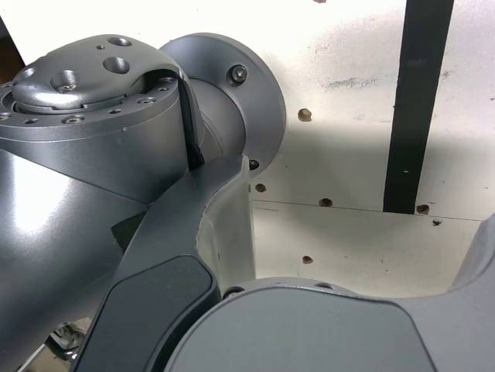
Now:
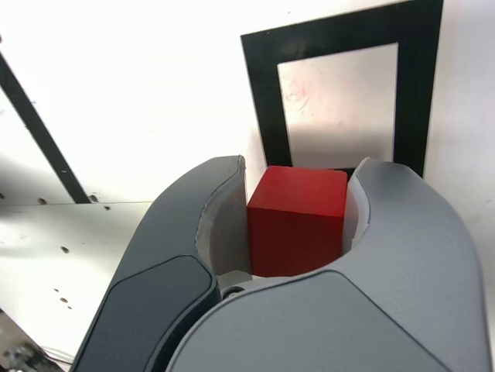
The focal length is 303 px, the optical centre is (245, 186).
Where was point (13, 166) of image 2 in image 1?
[319, 155]
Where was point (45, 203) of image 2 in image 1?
[329, 205]
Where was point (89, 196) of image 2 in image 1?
[418, 206]
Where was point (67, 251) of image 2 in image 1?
[310, 261]
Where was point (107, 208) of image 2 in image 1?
[437, 223]
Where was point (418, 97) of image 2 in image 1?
out of view
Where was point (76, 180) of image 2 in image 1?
[417, 185]
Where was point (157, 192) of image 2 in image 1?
out of view
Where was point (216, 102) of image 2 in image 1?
out of view
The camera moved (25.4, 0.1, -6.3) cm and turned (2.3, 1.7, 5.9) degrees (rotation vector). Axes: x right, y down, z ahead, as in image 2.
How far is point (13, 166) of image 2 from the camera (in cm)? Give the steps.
Match in image 1: (319, 155)
Lens distortion: small
With the camera's turn undone = (319, 155) rotated by (-2.3, -1.7, -5.9) degrees = (306, 160)
Disparity in x = 306 - 13 = 293 px
Pixels from centre = 306 - 245 = 61 px
Depth = (focal length · move right - pixels from centre · move ahead) / disparity = (303 · 25.4 - 61 · (-6.3)) / 293 = (7696.2 - (-384.3)) / 293 = 8080.5 / 293 = 27.6 cm
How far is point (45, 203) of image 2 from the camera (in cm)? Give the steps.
Match in image 1: (329, 205)
Lens distortion: small
With the camera's turn undone = (329, 205) rotated by (-2.3, -1.7, -5.9) degrees = (322, 209)
Disparity in x = 322 - 45 = 277 px
Pixels from centre = 322 - 245 = 77 px
Depth = (focal length · move right - pixels from centre · move ahead) / disparity = (303 · 25.4 - 77 · (-6.3)) / 277 = (7696.2 - (-485.1)) / 277 = 8181.3 / 277 = 29.5 cm
